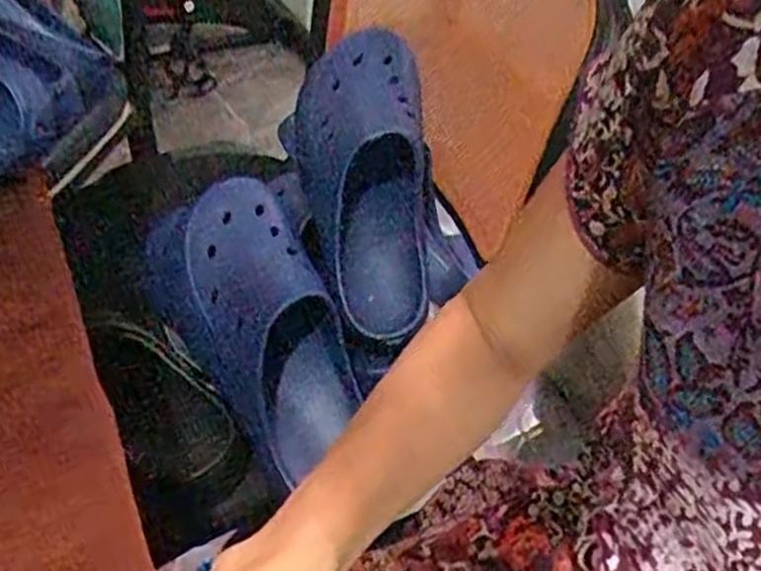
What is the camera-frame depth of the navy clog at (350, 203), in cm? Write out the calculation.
Edge pixels: (348, 35), (387, 341)
Actual size parallel to the image plane ≈ 28.3 cm
Size in pixels = √((387 − 348)² + (341 − 35)²) = 308 px
Focal length ≈ 790 px
Depth = focal length × actual size / size in pixels = 790 × 28.3 / 308 = 72.6 cm
